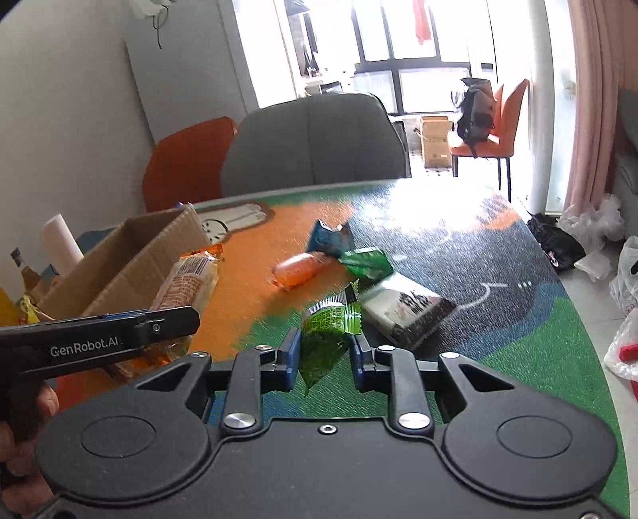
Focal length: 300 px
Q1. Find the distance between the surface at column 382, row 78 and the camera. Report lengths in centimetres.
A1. The camera is 257.8 cm from the surface at column 382, row 78.

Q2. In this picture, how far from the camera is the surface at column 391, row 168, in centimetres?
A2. Roughly 61.2 cm from the viewpoint.

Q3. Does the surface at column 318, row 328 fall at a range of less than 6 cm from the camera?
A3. No

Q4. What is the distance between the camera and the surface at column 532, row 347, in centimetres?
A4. It's 20.1 cm away.

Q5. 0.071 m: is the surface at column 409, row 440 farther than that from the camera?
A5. No

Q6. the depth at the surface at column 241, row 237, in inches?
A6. It's 17.5 in away.

